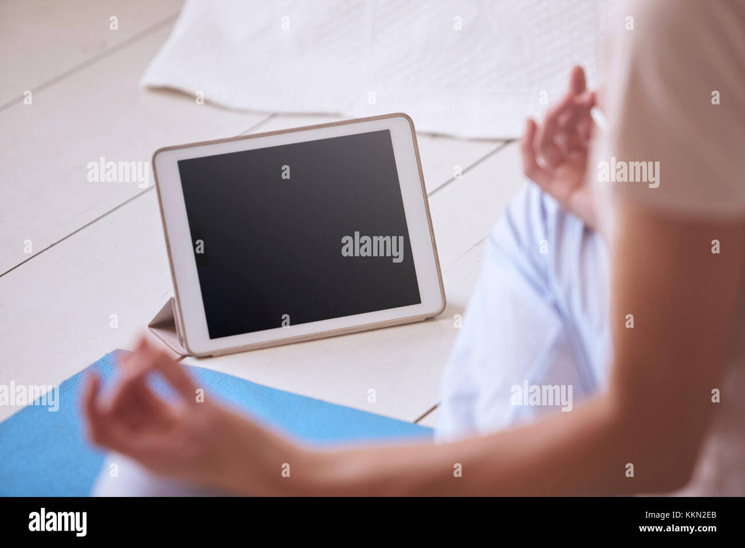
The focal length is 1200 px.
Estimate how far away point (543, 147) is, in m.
0.82
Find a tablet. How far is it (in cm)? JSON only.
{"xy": [298, 235], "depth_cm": 98.8}
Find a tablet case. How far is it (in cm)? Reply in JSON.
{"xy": [170, 309], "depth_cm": 100.5}
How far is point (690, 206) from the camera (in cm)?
58.4
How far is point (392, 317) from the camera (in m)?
1.00
